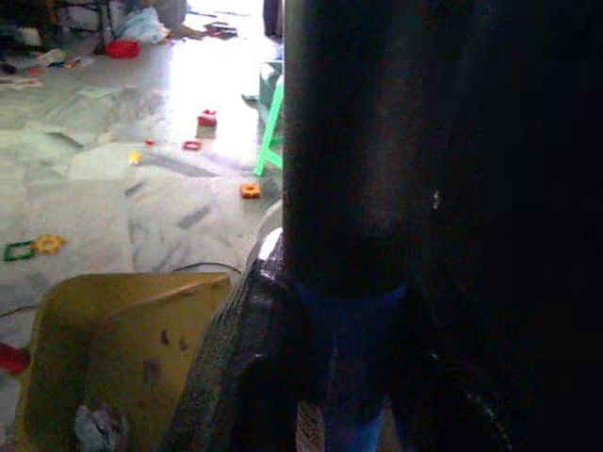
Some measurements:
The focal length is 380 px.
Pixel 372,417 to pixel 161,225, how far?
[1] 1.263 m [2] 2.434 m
[1] 1.263 m
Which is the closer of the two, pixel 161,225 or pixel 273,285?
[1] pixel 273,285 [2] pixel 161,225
[1] pixel 273,285
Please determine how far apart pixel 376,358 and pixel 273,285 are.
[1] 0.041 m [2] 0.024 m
[2] 0.024 m
